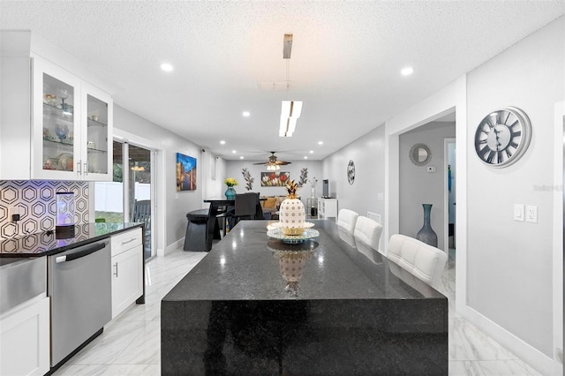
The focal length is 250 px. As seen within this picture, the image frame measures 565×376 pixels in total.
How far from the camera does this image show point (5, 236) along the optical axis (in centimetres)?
191

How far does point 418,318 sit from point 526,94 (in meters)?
2.03

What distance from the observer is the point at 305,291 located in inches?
34.8

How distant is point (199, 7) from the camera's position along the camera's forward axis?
4.94 ft

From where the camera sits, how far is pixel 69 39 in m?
1.82

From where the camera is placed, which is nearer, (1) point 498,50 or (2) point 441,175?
(1) point 498,50

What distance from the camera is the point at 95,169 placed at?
2.43 meters

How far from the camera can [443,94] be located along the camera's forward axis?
2.74 m

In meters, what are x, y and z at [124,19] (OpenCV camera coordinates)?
(-1.04, -1.11, 1.62)

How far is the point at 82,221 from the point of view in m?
2.68

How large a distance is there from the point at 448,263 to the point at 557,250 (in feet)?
9.19

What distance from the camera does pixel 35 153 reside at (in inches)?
71.7

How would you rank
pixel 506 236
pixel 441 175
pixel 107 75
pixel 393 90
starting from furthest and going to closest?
pixel 441 175 → pixel 393 90 → pixel 107 75 → pixel 506 236

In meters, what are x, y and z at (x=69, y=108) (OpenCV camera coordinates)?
(-1.84, -0.69, 2.12)

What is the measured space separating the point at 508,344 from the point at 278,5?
2965mm

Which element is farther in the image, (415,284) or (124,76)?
(124,76)

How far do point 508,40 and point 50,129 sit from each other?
3622mm

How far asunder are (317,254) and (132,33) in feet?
6.53

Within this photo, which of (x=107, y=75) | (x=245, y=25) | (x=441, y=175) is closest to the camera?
(x=245, y=25)

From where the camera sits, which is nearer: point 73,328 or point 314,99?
point 73,328

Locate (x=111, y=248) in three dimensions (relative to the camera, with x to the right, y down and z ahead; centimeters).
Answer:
(-150, 53, 216)

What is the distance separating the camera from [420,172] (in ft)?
13.8

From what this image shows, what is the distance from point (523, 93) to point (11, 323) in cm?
366
